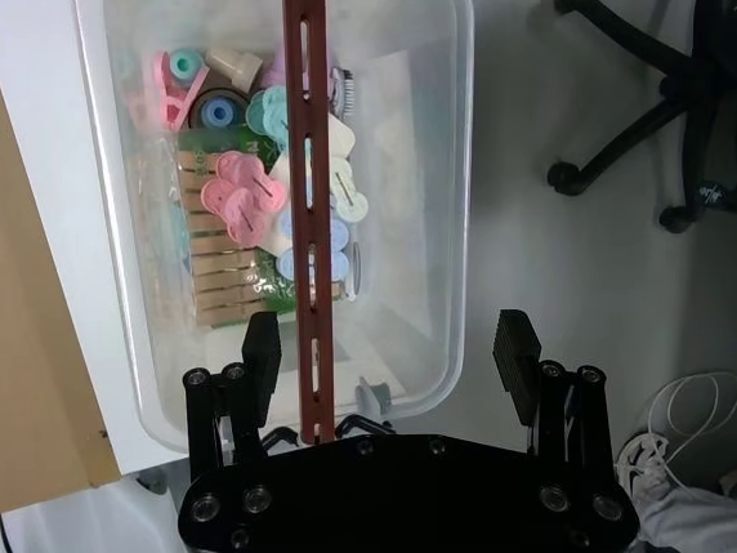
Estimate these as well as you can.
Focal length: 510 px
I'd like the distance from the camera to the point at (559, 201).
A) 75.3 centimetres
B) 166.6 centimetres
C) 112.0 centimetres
C
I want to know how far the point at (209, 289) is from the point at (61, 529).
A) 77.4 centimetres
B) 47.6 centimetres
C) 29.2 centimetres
B
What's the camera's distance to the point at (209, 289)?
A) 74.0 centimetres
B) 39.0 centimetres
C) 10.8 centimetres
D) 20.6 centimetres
B
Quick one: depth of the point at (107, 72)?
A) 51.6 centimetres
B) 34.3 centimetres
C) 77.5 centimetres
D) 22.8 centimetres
D
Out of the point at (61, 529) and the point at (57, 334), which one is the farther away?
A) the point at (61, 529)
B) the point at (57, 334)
A
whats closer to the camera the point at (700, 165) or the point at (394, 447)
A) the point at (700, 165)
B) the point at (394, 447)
B
